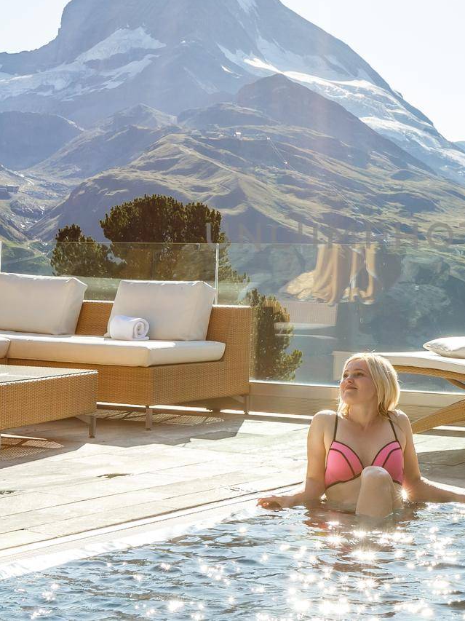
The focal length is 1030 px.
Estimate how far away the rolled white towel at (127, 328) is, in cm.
623.0
